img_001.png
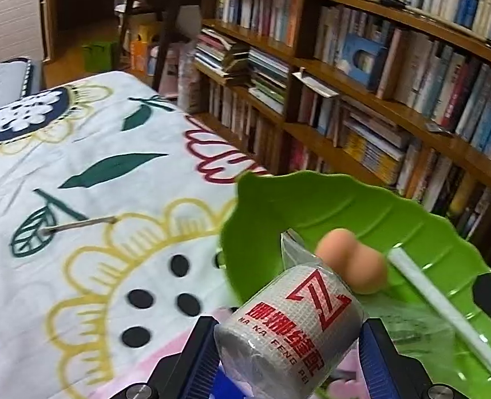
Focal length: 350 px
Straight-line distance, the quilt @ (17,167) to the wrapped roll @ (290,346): 14.3 inches.
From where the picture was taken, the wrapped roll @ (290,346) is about 3.8 inches away.
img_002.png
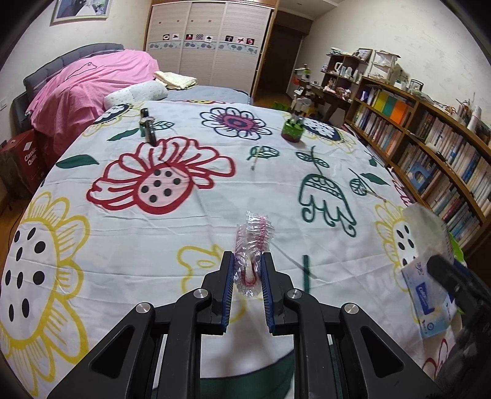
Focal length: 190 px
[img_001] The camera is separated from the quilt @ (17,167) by 13.0 inches.
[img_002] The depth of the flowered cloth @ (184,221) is 7.3 inches.
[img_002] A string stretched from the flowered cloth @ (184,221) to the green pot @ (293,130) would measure 11.2 inches.
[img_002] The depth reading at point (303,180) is 10.9 inches.
